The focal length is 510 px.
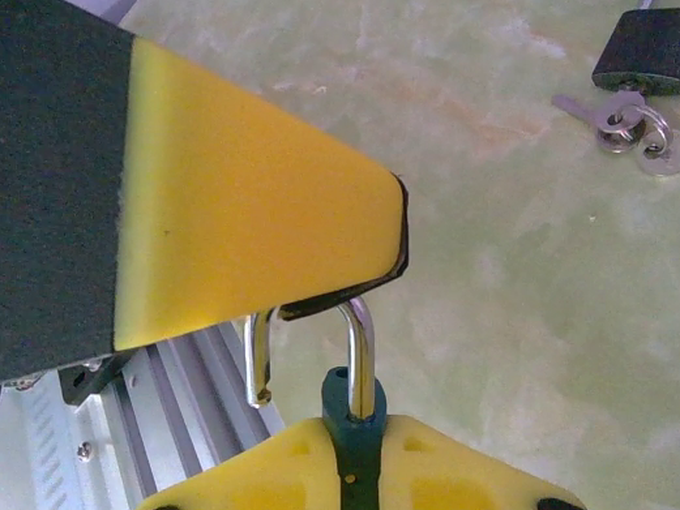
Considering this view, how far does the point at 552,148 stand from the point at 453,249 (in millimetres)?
54

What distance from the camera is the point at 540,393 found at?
16.7 centimetres

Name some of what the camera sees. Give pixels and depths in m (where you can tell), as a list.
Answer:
- aluminium rail [189, 391]: 0.263 m
- black padlock [657, 48]: 0.169 m
- key ring [641, 133]
- dark green padlock [354, 408]: 0.087 m

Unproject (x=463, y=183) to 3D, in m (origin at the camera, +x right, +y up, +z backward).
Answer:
(0.051, 0.030, -0.209)

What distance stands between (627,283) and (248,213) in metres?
0.146

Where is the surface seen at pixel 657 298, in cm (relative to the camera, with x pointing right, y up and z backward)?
(9.9, -1.4, -15.7)

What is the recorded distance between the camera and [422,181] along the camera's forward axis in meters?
0.222

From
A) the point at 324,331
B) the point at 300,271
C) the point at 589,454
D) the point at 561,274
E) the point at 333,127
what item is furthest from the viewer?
the point at 333,127

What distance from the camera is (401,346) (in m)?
0.201

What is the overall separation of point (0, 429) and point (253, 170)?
388mm

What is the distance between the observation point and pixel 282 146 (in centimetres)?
6.3

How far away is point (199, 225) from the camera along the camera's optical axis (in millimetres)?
58

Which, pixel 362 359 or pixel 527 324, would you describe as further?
pixel 527 324

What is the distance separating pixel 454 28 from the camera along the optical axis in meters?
0.240

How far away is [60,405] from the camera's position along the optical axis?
31.9 centimetres

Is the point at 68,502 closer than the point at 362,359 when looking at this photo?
No

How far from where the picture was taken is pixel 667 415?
0.477ft

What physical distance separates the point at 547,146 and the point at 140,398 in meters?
0.241
